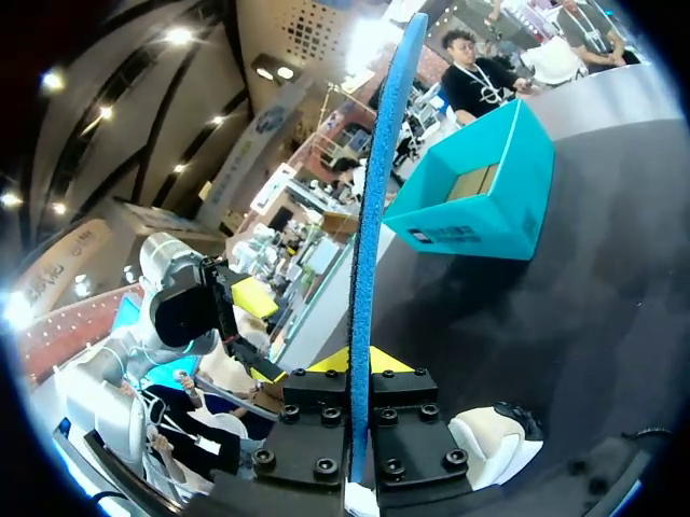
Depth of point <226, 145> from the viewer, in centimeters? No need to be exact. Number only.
546
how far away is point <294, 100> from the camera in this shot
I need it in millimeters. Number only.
4865
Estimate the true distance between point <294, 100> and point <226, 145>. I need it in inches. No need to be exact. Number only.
101
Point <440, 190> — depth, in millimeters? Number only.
631
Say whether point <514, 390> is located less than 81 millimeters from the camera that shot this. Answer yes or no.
no
